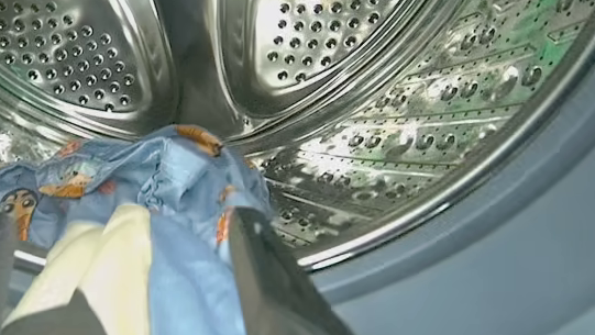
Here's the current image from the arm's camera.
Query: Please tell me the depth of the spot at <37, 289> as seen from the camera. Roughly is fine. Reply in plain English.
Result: Somewhere near 0.21 m.
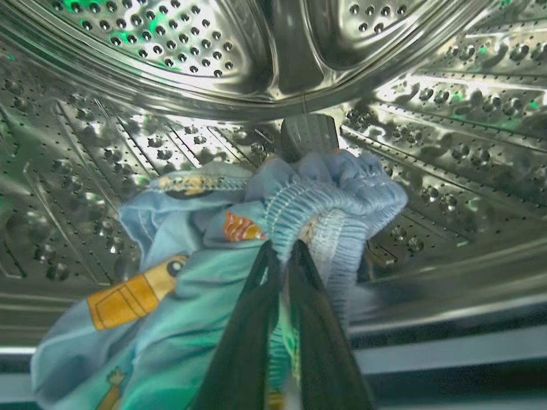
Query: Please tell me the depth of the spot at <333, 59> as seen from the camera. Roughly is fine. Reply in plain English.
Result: Somewhere near 0.30 m.
